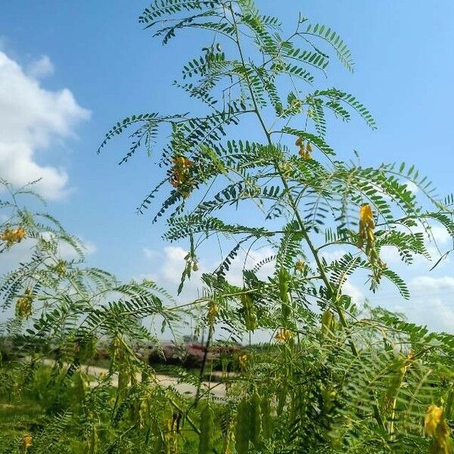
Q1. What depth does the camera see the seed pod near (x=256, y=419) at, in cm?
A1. Estimated at 104.4 centimetres.

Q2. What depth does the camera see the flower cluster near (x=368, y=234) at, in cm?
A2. Estimated at 94.8 centimetres.

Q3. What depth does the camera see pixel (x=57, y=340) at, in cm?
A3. Estimated at 117.2 centimetres.

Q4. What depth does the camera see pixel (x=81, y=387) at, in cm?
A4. Estimated at 122.7 centimetres.

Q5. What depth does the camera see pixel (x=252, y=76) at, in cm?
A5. Estimated at 136.3 centimetres.

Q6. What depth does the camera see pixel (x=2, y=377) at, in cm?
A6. Estimated at 131.2 centimetres.

